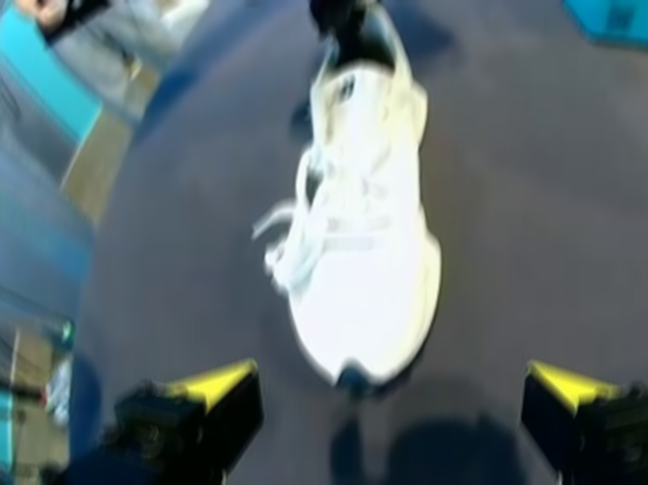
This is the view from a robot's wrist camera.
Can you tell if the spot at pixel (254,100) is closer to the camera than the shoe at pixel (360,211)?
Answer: No.
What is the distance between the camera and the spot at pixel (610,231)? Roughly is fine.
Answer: 234 millimeters.
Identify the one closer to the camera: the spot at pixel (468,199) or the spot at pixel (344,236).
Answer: The spot at pixel (344,236).
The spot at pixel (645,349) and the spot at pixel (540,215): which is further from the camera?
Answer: The spot at pixel (540,215).
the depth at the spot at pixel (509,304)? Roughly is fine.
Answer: 241 millimeters.
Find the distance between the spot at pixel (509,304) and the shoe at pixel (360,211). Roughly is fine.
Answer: 130 millimeters.
